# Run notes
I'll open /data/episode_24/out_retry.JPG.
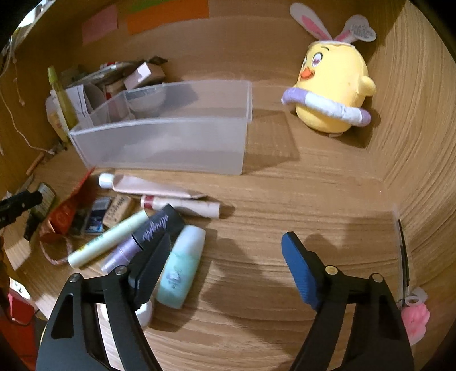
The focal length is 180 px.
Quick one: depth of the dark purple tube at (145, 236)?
around 13.0 centimetres
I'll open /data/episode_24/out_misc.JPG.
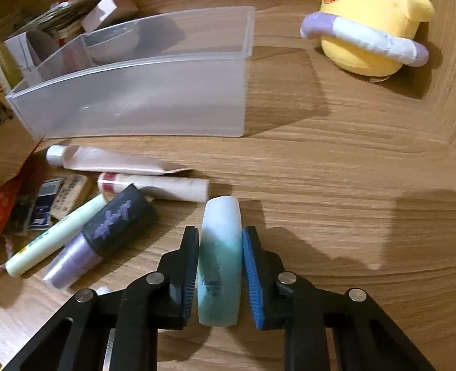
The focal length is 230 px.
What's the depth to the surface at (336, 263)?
around 12.0 centimetres
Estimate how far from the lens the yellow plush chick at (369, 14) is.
around 15.0 centimetres
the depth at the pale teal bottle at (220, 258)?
around 10.4 centimetres
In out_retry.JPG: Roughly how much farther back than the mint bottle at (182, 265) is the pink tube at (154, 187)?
around 5.6 centimetres
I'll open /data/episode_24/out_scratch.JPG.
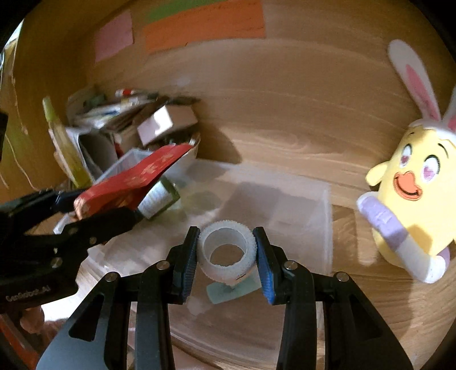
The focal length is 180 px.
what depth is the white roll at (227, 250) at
around 19.1 centimetres
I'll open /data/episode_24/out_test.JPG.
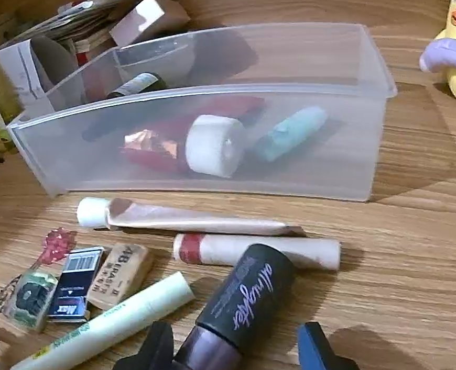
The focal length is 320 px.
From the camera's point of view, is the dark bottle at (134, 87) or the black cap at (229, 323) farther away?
the dark bottle
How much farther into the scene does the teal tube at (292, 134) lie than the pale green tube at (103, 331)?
around 3.5 centimetres
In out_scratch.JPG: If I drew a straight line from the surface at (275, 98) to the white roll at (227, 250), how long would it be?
around 21.0 centimetres
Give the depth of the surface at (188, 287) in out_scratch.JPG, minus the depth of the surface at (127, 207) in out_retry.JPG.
-9.5 centimetres
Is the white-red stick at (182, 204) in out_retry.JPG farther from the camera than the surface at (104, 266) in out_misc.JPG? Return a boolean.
true
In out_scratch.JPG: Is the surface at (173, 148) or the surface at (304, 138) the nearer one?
the surface at (173, 148)
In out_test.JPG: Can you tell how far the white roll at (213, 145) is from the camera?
around 18.5 centimetres
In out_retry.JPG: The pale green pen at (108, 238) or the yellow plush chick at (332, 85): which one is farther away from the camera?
the yellow plush chick
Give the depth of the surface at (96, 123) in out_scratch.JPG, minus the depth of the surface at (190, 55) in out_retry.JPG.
-11.2 centimetres
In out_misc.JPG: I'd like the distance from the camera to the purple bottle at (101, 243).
around 11.6 centimetres
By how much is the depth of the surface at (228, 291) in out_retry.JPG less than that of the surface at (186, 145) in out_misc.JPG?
6.3 centimetres
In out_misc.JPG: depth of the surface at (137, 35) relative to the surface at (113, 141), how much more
around 5.0 centimetres
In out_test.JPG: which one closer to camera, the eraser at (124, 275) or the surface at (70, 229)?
the eraser at (124, 275)
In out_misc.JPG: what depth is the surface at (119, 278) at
around 12.3 centimetres
